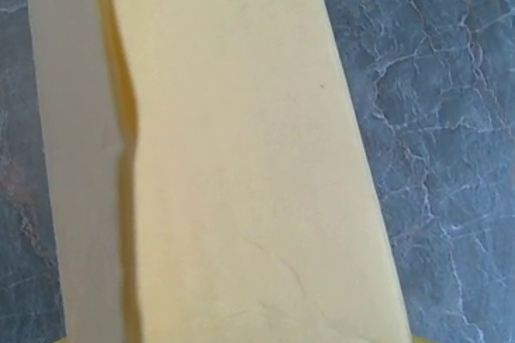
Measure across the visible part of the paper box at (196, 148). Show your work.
True size ≈ 4.0 cm
Opposite edges: (47, 165), (359, 131)
Apparent size = √((359 - 47)² + (165 - 131)²) = 314 px
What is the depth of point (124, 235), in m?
0.062
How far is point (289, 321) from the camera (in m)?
0.060
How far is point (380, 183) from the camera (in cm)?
18.2
